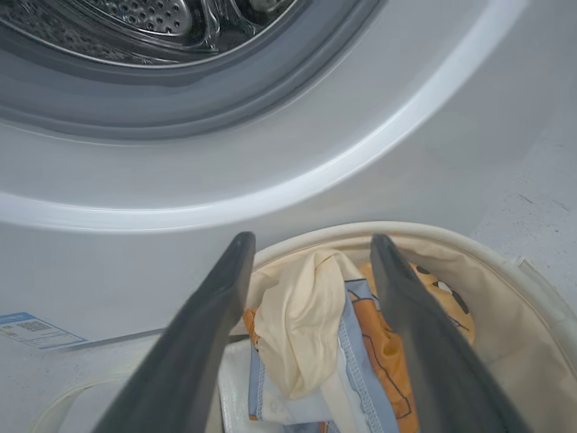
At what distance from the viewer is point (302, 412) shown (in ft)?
0.749

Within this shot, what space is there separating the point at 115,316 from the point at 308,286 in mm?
278

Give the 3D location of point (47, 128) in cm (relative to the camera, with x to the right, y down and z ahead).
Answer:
(-16.8, -6.1, 22.3)

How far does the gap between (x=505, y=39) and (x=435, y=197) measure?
0.492 ft

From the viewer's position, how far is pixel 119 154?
241 mm

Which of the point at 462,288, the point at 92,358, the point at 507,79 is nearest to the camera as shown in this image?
the point at 507,79

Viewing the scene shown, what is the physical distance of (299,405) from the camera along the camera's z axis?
22.9cm

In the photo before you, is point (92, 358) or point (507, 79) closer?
point (507, 79)

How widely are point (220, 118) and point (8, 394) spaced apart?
1.829ft

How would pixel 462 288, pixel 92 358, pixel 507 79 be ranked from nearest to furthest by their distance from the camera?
pixel 507 79
pixel 462 288
pixel 92 358

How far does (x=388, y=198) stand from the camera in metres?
0.283

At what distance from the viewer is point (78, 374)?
466 millimetres

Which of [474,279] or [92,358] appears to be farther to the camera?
[92,358]

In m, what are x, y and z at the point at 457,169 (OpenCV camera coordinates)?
(0.162, -0.045, 0.266)

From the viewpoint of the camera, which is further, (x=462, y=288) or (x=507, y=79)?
(x=462, y=288)

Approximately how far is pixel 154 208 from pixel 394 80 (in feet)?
0.761

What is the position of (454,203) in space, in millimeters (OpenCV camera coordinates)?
(183, -14, 305)

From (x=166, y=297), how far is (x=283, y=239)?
0.559 feet

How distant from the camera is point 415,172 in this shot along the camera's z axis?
0.261 metres

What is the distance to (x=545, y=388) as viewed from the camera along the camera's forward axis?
19.5 centimetres

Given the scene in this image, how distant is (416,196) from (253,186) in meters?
0.162

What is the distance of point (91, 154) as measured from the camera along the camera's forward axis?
0.785 ft

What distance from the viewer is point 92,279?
1.056 ft
